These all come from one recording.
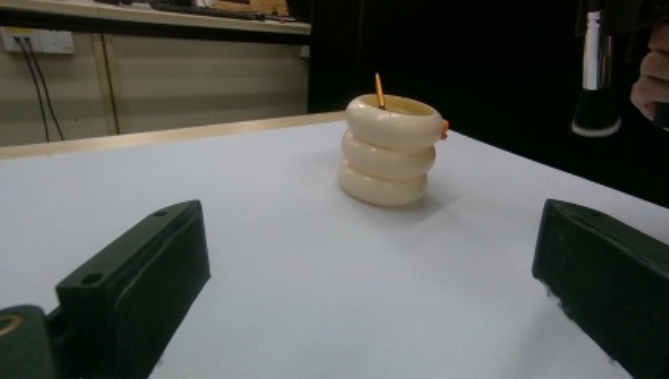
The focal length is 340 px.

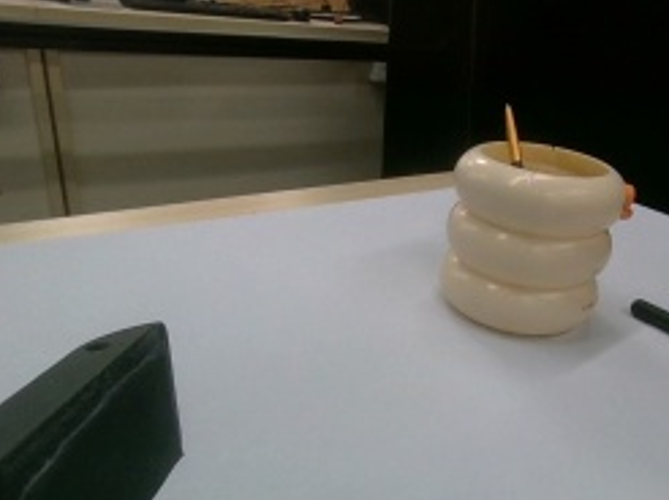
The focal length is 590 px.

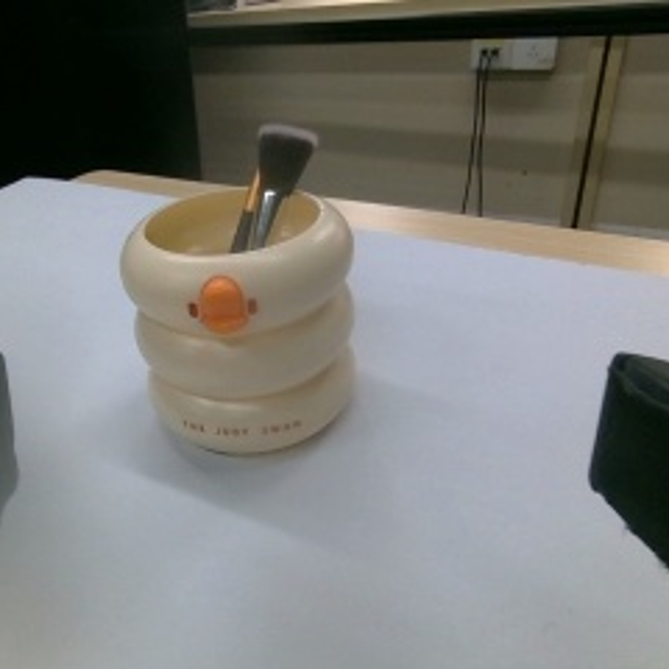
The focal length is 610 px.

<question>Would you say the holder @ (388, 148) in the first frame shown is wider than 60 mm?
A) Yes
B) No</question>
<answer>A</answer>
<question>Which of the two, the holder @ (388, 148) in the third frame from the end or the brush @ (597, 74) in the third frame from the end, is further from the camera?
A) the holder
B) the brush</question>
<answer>A</answer>
